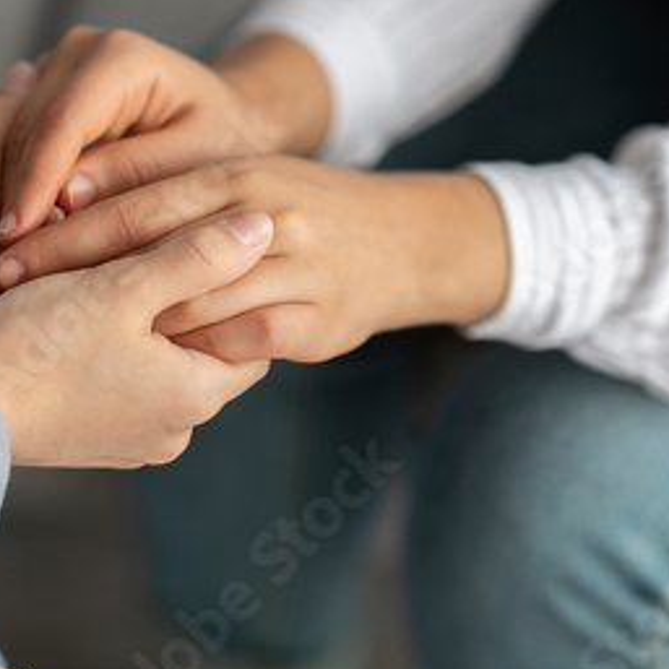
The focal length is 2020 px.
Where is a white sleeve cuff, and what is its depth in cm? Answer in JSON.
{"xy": [555, 251], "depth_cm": 77.1}
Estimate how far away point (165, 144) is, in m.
0.762
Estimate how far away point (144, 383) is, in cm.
68.1
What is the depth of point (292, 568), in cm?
98.5
